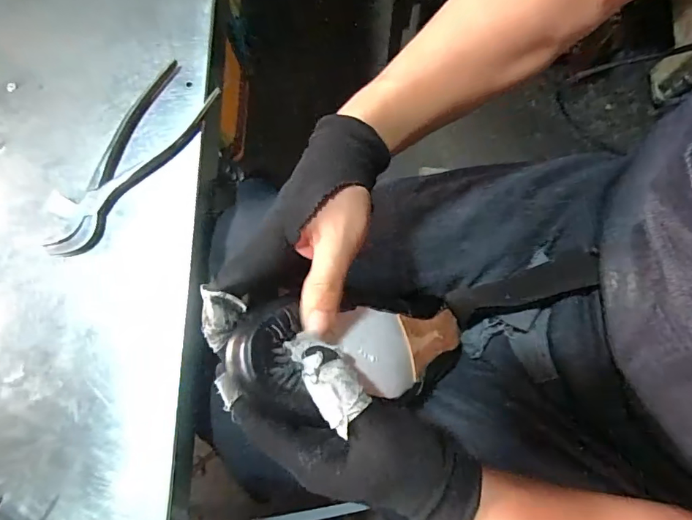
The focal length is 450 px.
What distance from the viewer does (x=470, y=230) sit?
395mm

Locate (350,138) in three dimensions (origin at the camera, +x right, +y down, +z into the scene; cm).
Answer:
(0.2, -7.6, 28.2)

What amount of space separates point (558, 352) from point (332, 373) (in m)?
0.232

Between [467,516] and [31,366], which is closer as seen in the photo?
[467,516]

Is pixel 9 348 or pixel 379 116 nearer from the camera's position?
pixel 379 116

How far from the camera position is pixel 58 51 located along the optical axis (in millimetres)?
425

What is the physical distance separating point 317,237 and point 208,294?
0.072 m

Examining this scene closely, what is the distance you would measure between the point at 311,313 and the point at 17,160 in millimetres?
323

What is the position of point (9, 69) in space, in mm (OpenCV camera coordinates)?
(-314, -178, 424)

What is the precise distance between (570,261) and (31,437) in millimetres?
455

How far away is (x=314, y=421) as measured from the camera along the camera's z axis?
265 millimetres

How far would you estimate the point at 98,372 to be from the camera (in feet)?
1.205

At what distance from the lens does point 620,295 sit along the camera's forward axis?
1.102 feet

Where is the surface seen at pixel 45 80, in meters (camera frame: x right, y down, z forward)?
(-0.279, -0.166, 0.423)

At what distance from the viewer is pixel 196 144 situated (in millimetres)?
406

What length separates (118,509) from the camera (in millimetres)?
343

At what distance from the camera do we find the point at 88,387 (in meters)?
0.364

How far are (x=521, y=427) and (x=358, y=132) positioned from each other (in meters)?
0.278

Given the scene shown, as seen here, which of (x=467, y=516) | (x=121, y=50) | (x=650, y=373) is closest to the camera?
(x=467, y=516)

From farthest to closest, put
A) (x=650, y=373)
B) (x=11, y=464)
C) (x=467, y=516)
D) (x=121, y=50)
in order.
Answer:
1. (x=121, y=50)
2. (x=11, y=464)
3. (x=650, y=373)
4. (x=467, y=516)

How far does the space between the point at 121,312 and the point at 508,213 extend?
342 millimetres

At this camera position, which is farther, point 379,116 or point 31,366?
point 31,366

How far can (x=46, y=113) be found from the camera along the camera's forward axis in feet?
1.360
